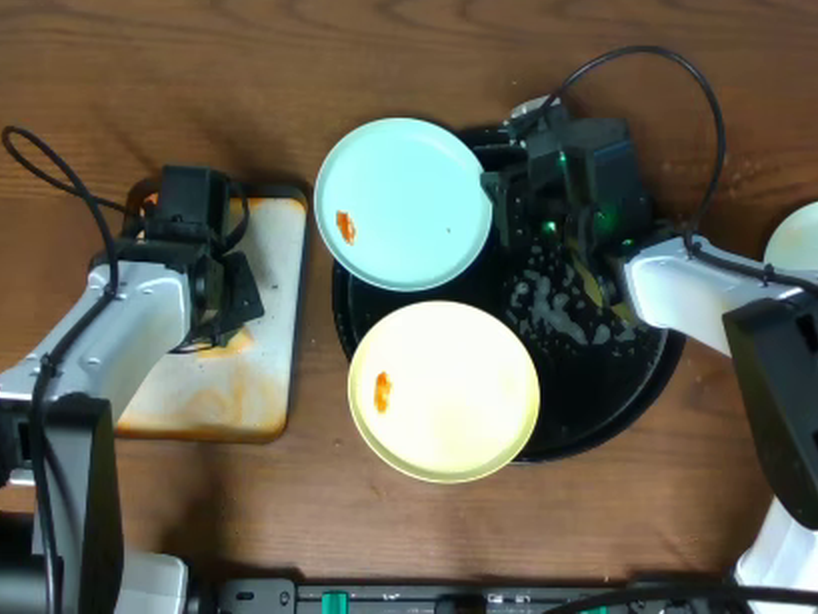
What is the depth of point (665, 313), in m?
0.661
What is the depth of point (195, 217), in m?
0.717
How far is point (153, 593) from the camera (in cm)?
63.9
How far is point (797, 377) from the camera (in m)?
0.489
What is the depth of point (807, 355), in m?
0.493
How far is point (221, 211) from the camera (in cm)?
75.0
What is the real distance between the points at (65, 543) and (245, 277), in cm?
41.1
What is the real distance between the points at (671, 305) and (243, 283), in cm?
38.6
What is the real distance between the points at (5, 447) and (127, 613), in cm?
17.1
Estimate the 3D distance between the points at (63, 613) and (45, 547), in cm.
3.3
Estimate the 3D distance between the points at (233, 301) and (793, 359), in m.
0.497
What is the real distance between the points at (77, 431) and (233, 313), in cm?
38.5
